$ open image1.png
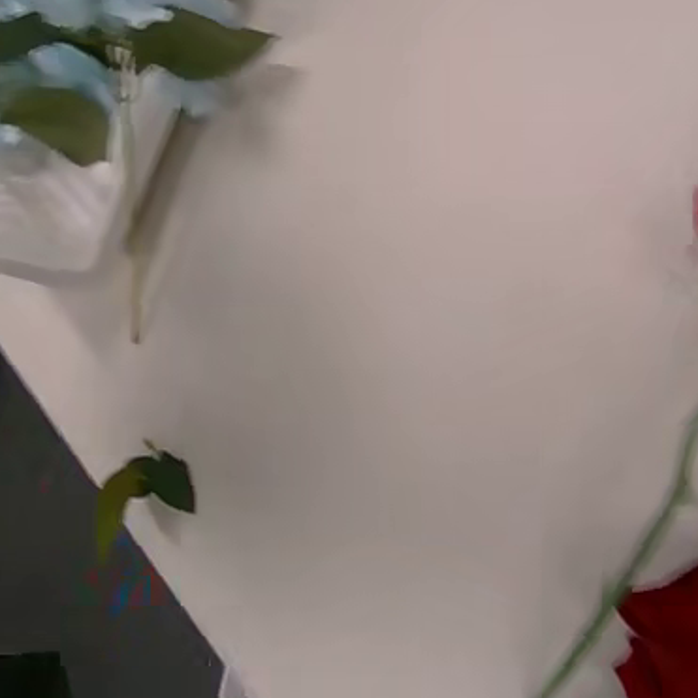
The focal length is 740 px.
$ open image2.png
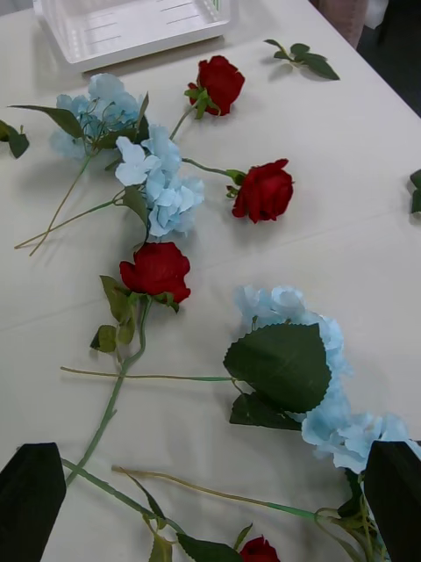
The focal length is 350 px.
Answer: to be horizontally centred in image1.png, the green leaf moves right.
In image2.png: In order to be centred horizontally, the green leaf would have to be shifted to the left.
